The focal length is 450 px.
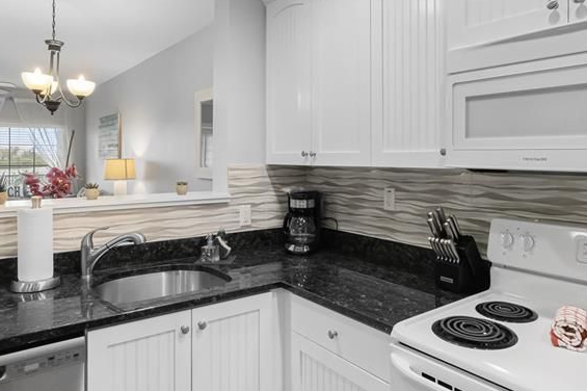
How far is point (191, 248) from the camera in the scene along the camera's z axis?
2300 mm

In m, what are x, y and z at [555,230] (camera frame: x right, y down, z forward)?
(0.85, 0.11, 1.47)

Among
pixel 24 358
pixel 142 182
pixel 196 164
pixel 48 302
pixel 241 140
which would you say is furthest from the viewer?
pixel 142 182

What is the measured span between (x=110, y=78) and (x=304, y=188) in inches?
191

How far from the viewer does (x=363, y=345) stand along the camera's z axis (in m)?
1.56

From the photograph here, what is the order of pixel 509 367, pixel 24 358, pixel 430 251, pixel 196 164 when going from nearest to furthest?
pixel 509 367, pixel 24 358, pixel 430 251, pixel 196 164

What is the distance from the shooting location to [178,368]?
66.5 inches

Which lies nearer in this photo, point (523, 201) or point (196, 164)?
point (523, 201)

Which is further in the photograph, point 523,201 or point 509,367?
point 523,201

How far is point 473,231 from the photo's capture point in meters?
1.81

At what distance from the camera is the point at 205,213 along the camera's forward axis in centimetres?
234

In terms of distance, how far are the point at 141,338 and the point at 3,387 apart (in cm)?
40

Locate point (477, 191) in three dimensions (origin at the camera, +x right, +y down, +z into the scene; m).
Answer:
(0.74, -0.02, 1.80)

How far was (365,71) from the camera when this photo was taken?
6.04 ft

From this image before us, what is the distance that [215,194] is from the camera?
2.37 meters

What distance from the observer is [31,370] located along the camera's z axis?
1393 millimetres

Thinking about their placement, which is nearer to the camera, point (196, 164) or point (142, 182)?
point (196, 164)

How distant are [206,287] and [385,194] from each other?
96 centimetres

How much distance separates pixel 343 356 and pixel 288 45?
4.88 feet

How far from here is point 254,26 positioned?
7.82ft

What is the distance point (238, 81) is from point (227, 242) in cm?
86

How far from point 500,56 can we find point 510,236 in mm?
632

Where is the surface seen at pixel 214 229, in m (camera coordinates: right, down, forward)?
(-0.42, 0.17, 2.37)
